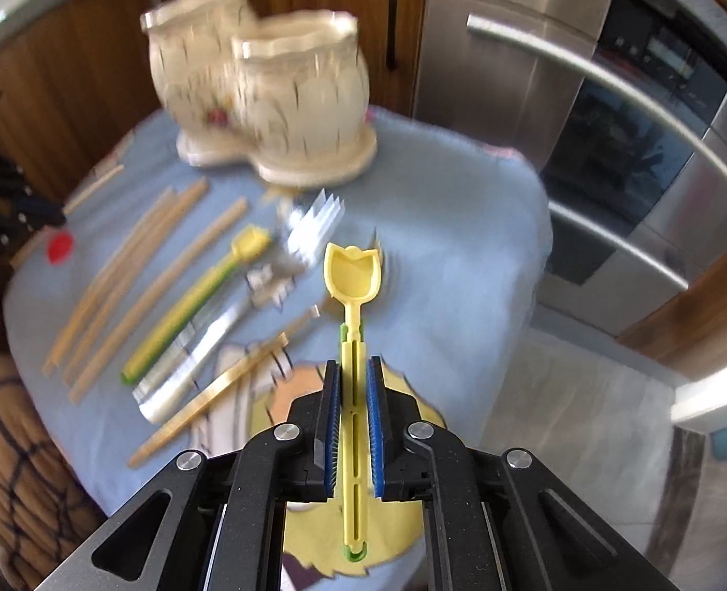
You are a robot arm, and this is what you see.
Prompt: Which has the larger distance to the camera, the surface at (483, 140) or the surface at (448, 235)? Return JSON.
Response: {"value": "surface at (483, 140)"}

Prompt: In this image, which is closer: the surface at (468, 164) or the surface at (224, 82)? Return JSON.
Response: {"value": "surface at (224, 82)"}

Prompt: How far back from the lens is the surface at (454, 28) in cm? Return JSON.
Response: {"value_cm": 26.4}

Prompt: how far is it the surface at (443, 468) to the surface at (448, 235)
Measure in cm. Return JSON.
Response: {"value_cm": 17.1}

